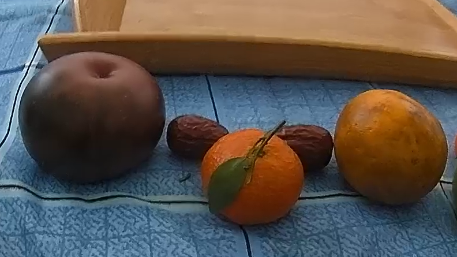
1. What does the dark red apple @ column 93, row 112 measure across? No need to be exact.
6 centimetres.
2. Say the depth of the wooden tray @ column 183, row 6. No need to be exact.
32 centimetres.
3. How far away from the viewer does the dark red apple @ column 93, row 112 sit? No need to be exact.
17 centimetres.
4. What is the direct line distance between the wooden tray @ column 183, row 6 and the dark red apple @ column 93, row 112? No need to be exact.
18 centimetres.
